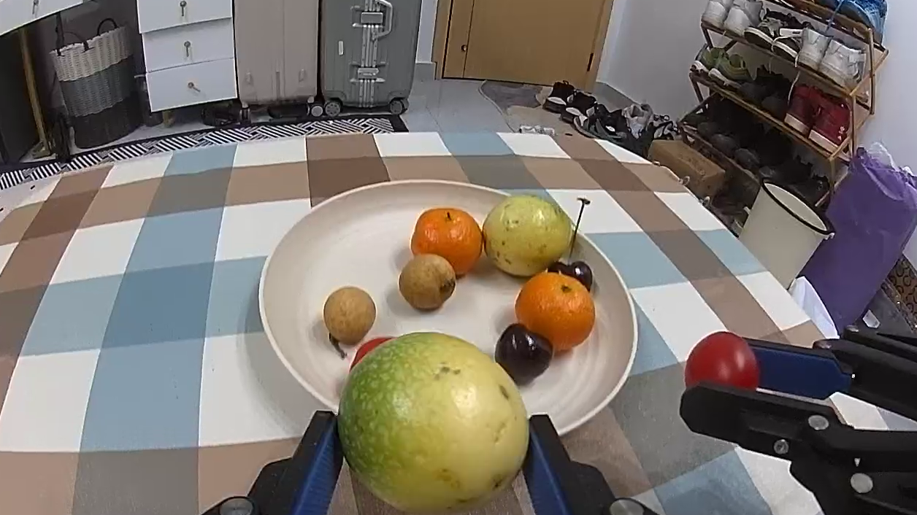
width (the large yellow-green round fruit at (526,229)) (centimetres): 5.5
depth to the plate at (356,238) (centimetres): 30.7
